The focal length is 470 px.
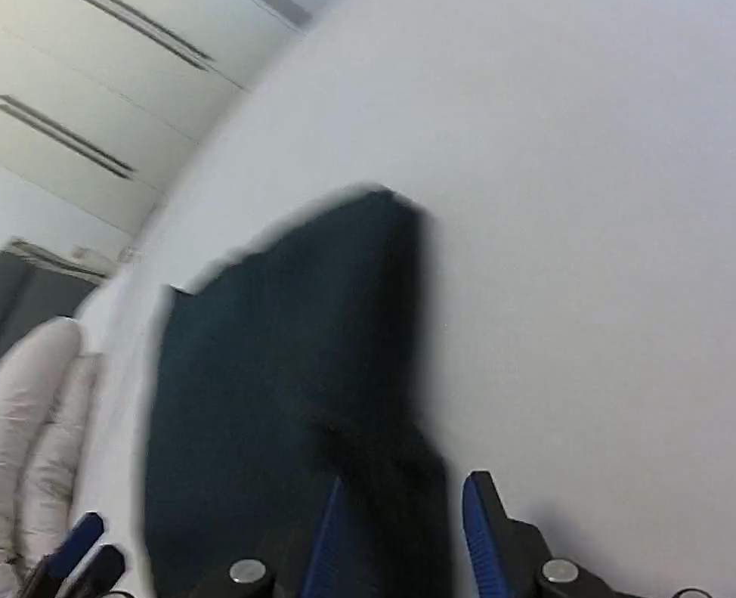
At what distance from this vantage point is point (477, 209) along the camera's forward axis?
0.221 m

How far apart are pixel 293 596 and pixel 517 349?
0.406ft

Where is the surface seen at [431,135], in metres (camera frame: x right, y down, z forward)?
(0.039, -0.107, 0.289)

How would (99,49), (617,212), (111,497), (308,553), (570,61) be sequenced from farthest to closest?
(99,49) > (111,497) > (570,61) > (617,212) > (308,553)

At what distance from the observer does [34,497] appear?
738mm

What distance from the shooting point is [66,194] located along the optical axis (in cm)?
226.8

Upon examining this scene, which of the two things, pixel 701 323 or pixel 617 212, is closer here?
pixel 701 323

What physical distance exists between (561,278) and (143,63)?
2.379 metres

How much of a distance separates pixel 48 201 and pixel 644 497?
2.945 meters

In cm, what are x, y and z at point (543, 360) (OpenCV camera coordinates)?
(6.2, 2.1, 15.4)

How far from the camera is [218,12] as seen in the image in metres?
1.789

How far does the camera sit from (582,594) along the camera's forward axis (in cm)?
5.9

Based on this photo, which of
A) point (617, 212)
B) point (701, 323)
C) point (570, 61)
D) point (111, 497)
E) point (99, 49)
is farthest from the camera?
point (99, 49)

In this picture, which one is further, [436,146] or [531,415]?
[436,146]

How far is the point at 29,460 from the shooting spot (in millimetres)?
795

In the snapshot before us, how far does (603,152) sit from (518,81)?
0.096 m

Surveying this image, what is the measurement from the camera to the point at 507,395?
0.158 metres

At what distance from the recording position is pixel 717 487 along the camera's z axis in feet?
0.292

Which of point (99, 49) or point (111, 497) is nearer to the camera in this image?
point (111, 497)

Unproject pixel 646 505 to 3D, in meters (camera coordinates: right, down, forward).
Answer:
(0.076, 0.054, 0.101)

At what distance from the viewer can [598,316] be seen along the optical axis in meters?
0.146

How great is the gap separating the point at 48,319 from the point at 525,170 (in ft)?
6.830

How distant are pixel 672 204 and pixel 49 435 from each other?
3.841 ft
